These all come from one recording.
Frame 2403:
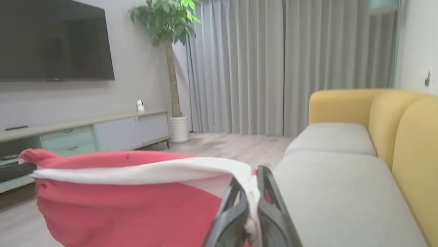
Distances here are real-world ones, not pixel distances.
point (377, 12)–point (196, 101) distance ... 290 centimeters
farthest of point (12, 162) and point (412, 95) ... point (12, 162)
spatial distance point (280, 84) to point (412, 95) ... 239 centimeters
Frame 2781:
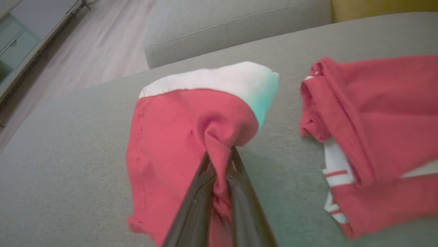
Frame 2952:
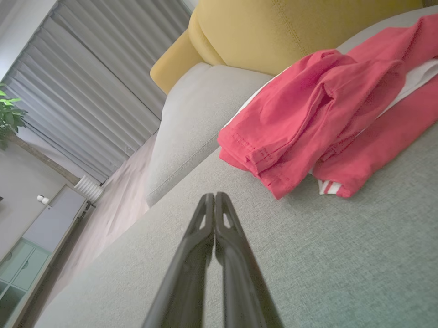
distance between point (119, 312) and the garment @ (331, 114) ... 33 centimeters
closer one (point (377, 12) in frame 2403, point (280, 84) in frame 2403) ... point (377, 12) in frame 2403
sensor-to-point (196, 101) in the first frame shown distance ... 435 centimeters
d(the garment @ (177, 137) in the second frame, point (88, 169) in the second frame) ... 23 centimeters
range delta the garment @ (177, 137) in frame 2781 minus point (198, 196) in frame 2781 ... 6 centimeters
